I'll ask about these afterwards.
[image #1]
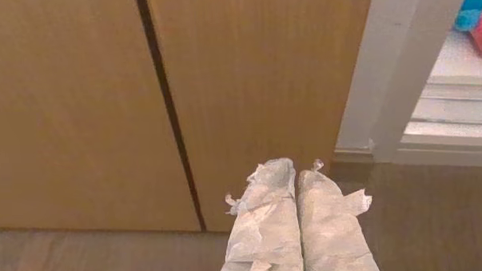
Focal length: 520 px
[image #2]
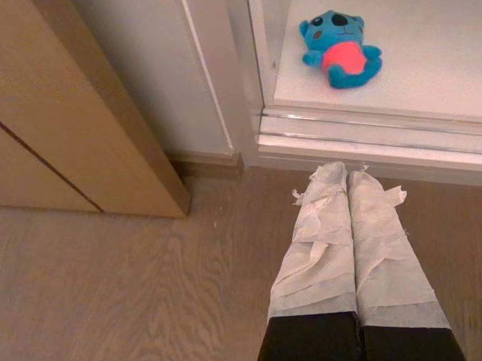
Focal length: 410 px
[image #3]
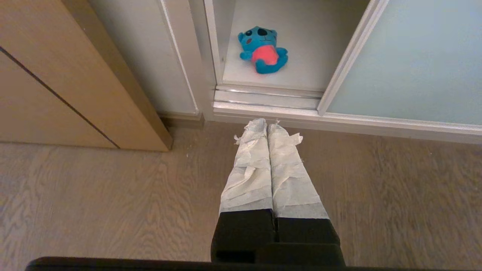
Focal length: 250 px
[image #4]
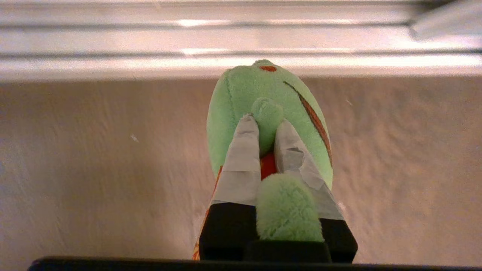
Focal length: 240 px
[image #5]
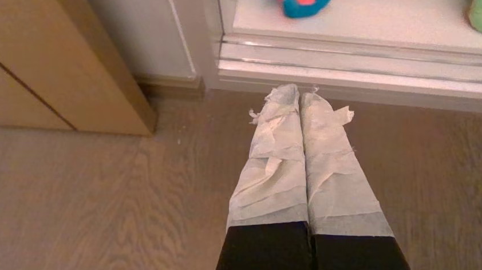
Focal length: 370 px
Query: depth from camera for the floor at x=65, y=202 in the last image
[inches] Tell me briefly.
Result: Looks like 29.7 inches.
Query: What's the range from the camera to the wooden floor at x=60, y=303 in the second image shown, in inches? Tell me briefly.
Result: I'd estimate 30.2 inches.
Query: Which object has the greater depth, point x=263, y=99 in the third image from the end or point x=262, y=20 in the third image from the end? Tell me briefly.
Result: Point x=262, y=20 in the third image from the end is deeper.
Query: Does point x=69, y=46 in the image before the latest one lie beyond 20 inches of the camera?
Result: No
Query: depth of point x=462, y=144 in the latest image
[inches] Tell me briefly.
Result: Depth: 29.8 inches.
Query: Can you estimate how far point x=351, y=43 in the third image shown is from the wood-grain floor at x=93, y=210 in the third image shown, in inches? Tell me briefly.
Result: Estimated: 31.5 inches.
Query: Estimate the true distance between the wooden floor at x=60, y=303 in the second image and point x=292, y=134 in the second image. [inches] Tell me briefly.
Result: About 20.4 inches, straight-line.
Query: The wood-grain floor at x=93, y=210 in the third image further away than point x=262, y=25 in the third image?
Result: No
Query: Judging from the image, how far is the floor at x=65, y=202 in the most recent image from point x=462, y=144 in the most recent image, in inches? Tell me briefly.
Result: About 32.1 inches.
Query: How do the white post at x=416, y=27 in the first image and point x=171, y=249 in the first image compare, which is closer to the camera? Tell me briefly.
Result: The white post at x=416, y=27 in the first image, by the look of it.
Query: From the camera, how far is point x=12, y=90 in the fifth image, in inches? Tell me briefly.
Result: The camera is 25.1 inches from point x=12, y=90 in the fifth image.
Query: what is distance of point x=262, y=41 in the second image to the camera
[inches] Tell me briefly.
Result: 26.9 inches, roughly.
